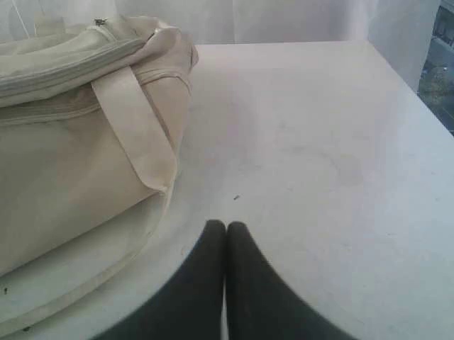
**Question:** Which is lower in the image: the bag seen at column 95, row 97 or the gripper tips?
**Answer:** The gripper tips are lower in the image.

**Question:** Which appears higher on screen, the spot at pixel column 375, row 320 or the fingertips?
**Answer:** In the picture, the fingertips appear higher than the spot at pixel column 375, row 320.

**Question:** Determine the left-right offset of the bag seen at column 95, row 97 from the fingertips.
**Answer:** The left-right offset of the bag seen at column 95, row 97 with respect to the end effector is 102 millimetres left.

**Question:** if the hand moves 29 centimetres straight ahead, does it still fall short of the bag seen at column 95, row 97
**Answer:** no

